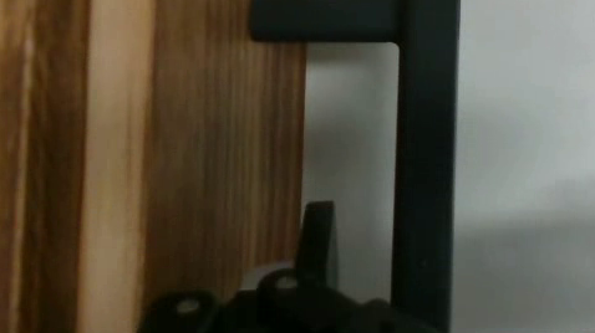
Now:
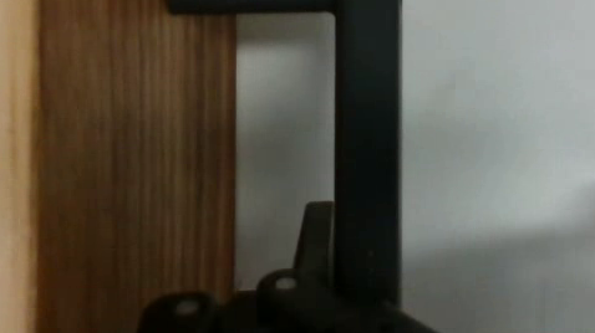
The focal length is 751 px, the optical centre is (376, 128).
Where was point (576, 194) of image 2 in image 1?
out of view
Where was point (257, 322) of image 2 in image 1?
on the gripper
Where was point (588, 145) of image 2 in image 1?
out of view
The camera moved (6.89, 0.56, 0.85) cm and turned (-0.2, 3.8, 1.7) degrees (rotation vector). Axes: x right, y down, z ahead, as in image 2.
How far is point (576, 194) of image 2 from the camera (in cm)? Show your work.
In image 1: out of view, so can't triangulate
Depth ~ 22.1 cm
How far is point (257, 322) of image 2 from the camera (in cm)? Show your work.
In image 1: it moves with the camera, so can't triangulate
Depth ~ 13.4 cm
